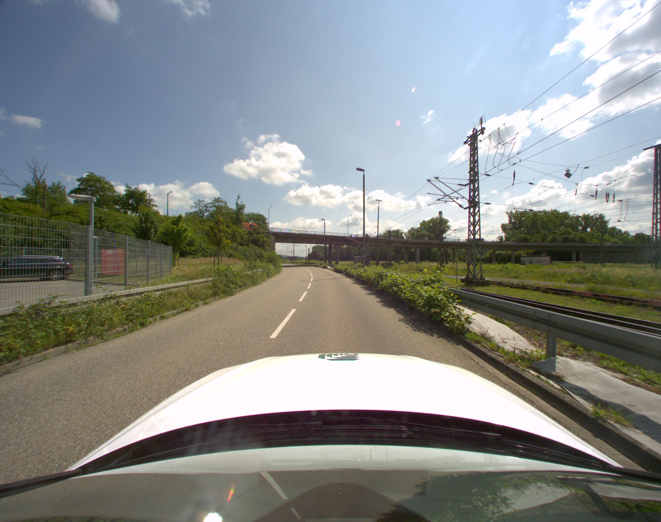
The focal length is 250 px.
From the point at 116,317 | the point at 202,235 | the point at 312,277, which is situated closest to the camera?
the point at 116,317

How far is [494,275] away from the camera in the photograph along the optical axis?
26229mm

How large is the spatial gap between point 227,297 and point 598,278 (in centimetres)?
2598

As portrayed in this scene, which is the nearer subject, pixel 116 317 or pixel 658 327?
pixel 116 317

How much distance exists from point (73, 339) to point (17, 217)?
121ft

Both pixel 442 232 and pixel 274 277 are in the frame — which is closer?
pixel 274 277

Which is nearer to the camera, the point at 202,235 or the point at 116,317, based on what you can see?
the point at 116,317

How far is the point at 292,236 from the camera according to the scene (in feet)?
201

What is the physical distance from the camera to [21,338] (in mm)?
3740

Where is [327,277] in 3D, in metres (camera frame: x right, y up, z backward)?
(-0.65, -1.56, -21.35)

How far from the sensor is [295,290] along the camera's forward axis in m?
13.0

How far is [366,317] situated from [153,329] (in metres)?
5.09

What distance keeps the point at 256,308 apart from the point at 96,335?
385 cm

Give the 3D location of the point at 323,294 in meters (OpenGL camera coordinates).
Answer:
(-0.51, -1.54, -11.00)

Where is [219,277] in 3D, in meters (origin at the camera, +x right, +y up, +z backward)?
(-5.18, -0.81, -11.11)

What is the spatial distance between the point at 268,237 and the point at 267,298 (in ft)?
143

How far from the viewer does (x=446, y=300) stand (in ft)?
18.8

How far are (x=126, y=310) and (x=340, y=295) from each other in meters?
7.02

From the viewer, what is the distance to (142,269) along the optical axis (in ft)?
34.4

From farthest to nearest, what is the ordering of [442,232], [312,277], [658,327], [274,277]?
[442,232], [274,277], [312,277], [658,327]

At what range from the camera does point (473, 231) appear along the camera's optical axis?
17.1 m

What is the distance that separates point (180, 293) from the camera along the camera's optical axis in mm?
8148

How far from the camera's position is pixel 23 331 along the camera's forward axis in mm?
3912
